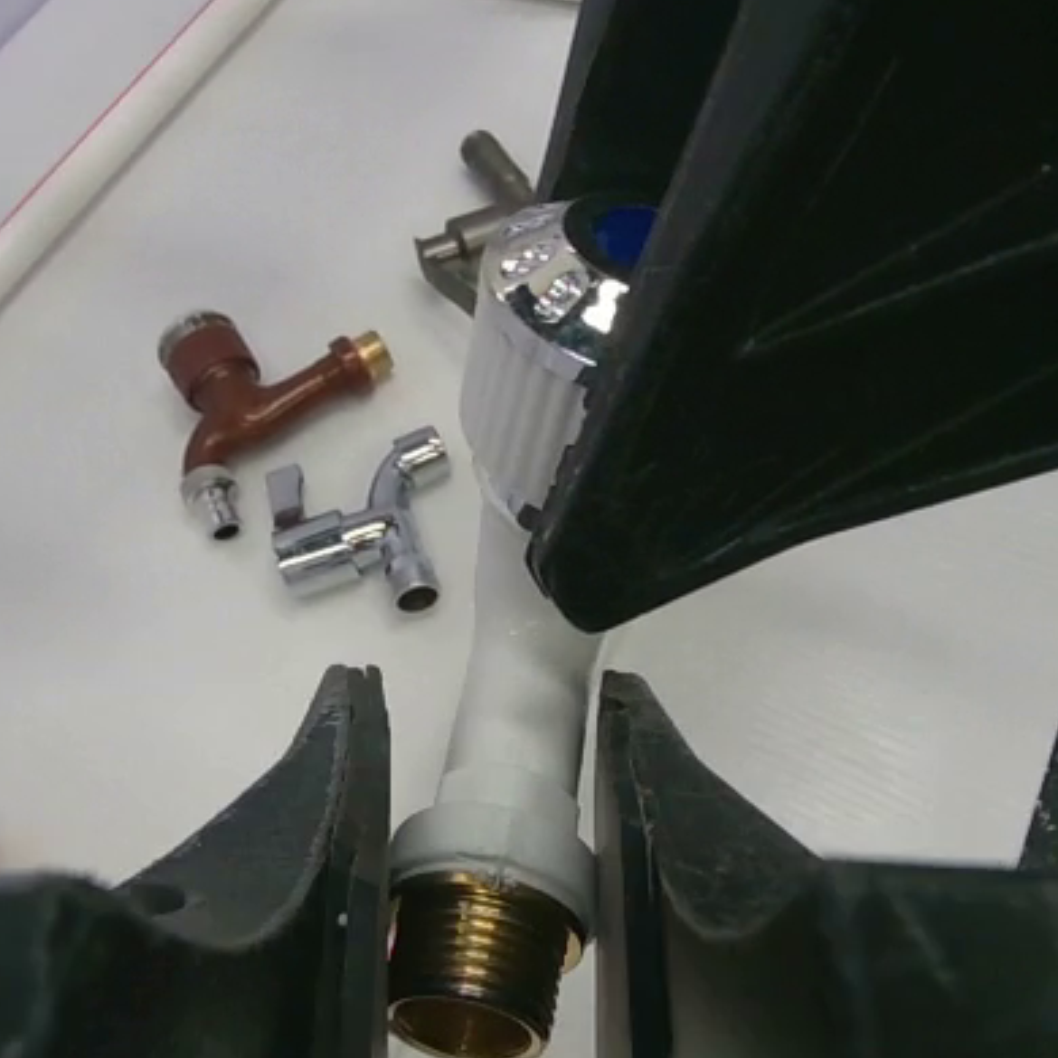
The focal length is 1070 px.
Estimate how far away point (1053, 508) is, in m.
0.400
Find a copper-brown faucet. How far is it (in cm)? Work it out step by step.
Position in the image: (204, 354)
Edges: (177, 321), (288, 428)
Span in the image = sqrt((288 - 177)^2 + (428 - 321)^2) = 154 px
Actual span: about 7.2 cm
Distance from the camera = focal length * actual span / span in the image = 1070 * 7.2 / 154 = 50.0 cm
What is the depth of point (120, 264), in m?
0.555
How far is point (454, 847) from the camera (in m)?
0.120
